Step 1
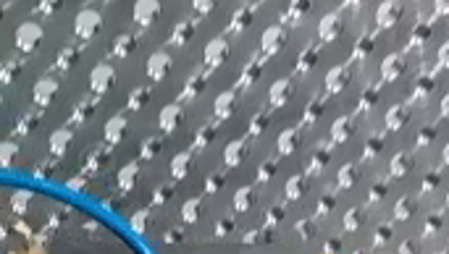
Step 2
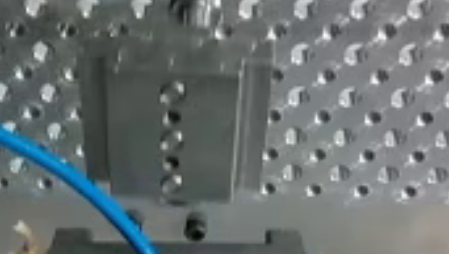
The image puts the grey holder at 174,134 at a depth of 185mm.
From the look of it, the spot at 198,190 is 195mm from the camera.
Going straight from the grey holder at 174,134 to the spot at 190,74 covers 17mm.
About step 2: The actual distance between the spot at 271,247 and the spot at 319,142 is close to 196mm.
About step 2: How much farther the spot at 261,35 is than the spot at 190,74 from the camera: 124mm.
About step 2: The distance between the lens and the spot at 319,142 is 331mm.
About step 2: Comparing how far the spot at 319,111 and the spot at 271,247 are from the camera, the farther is the spot at 319,111.
